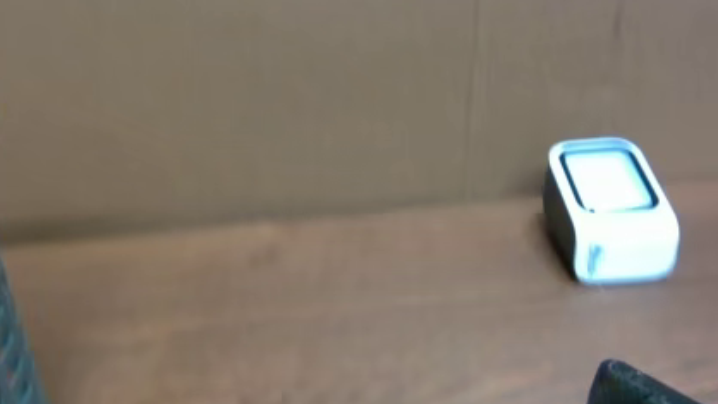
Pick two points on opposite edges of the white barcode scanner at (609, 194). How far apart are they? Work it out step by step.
Real size ≈ 14.7 cm
Endpoints: (605, 137), (616, 283)
Size in pixels = √((616 − 605)² + (283 − 137)²) = 146 px
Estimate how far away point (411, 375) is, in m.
0.46
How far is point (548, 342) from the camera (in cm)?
47.1
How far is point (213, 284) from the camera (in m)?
0.59
